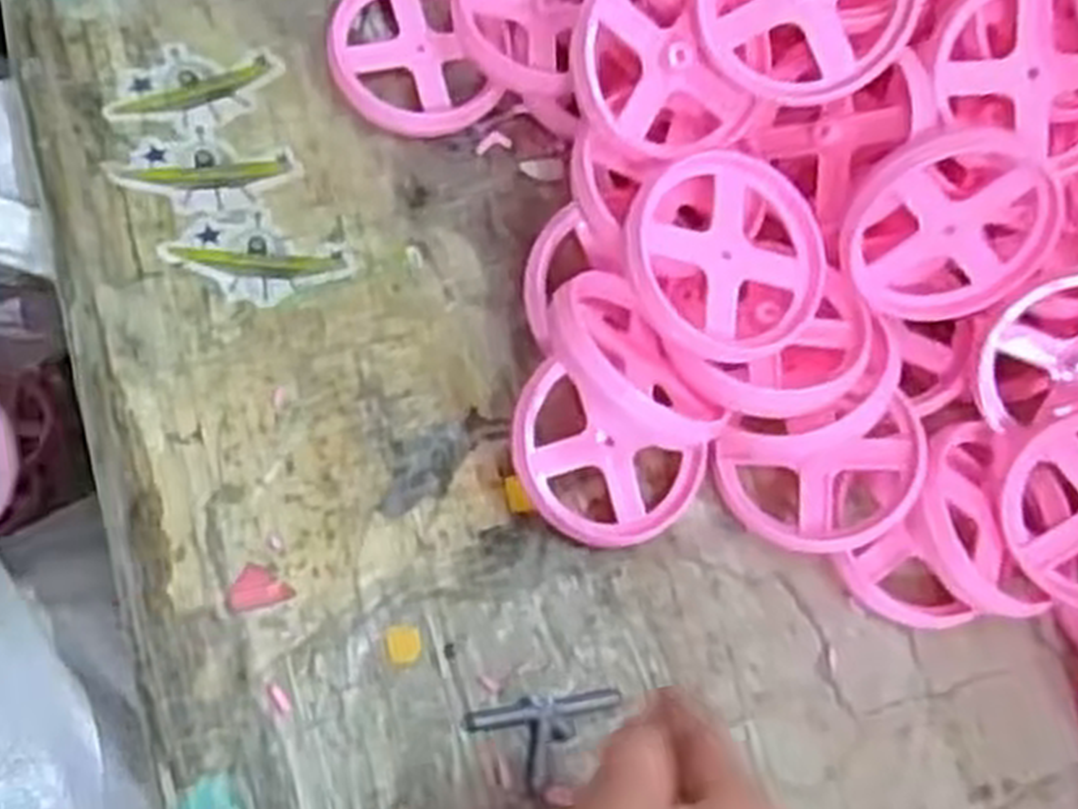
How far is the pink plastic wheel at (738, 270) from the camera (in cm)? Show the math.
Edge pixels: (726, 150), (726, 364)
Real span ≈ 6.6 cm
Span in pixels = 364 - 150 = 214 px
Focal length ≈ 1210 px
Distance from the camera = focal length · real span / span in pixels = 1210 · 6.6 / 214 = 37.3 cm
